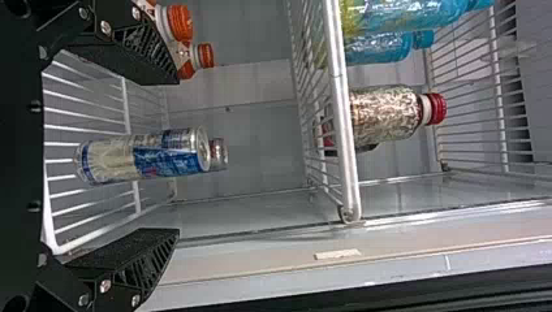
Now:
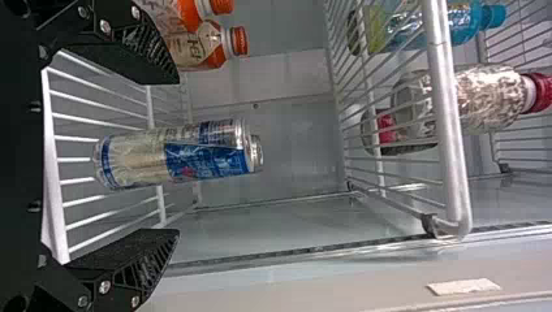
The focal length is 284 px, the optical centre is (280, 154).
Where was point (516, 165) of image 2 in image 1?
[453, 165]
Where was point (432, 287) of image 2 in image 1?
[316, 255]
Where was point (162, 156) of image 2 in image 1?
[131, 158]
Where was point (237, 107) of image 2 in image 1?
[211, 110]
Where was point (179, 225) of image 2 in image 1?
[155, 216]
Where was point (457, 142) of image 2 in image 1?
[350, 151]
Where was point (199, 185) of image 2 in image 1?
[176, 181]
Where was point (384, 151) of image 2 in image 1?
[329, 153]
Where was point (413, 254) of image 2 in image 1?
[324, 235]
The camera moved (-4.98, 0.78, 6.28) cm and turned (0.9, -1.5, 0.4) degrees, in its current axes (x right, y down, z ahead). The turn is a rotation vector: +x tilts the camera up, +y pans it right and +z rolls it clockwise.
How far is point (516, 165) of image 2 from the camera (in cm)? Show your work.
Match in image 1: (453, 165)
Lens distortion: small
Corrected for the turn = (453, 165) rotated by (-0.9, 1.5, -0.4) degrees = (464, 168)
Shift in x = 464 - 516 = -52 px
Pixels from centre = 464 - 280 = 184 px
Depth = (focal length * move right - pixels from centre * move ahead) / shift = (284 * (-4.98) - 184 * 6.28) / (-52) = (-1414.32 - 1155.52) / (-52) = -2569.84 / (-52) = 49.4 cm
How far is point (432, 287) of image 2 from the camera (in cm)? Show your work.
Match in image 1: (316, 255)
Lens distortion: small
Corrected for the turn = (316, 255) rotated by (-0.9, 1.5, -0.4) degrees = (325, 260)
Shift in x = 325 - 432 = -107 px
Pixels from centre = 325 - 280 = 45 px
Depth = (focal length * move right - pixels from centre * move ahead) / shift = (284 * (-4.98) - 45 * 6.28) / (-107) = (-1414.32 - 282.6) / (-107) = -1696.92 / (-107) = 15.9 cm
